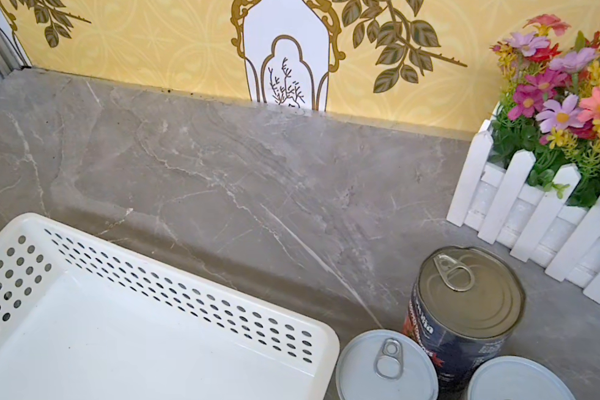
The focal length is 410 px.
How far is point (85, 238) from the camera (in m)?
0.397
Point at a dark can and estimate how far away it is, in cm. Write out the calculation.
Location: (465, 312)
Edge pixels: (420, 343), (508, 266)
Size in pixels = sqrt((508 - 420)^2 + (343 - 266)^2) = 117 px
True size: about 8.2 cm
Depth = focal length * true size / size in pixels = 410 * 8.2 / 117 = 28.7 cm
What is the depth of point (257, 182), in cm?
52.6
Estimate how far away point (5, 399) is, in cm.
38.6
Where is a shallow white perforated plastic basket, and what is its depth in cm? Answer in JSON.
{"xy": [111, 358], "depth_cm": 40.1}
